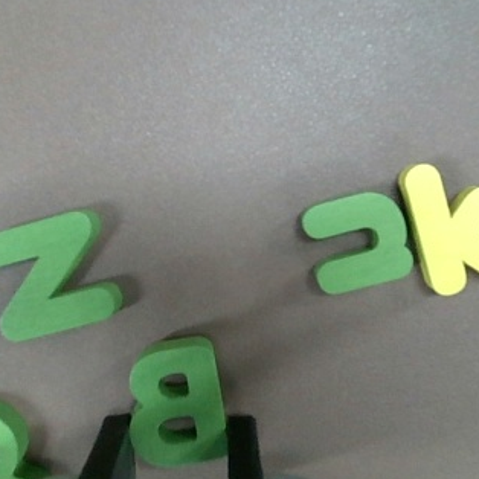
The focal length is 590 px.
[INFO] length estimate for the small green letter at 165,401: 1.3 inches
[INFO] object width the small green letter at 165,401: 0.9 inches
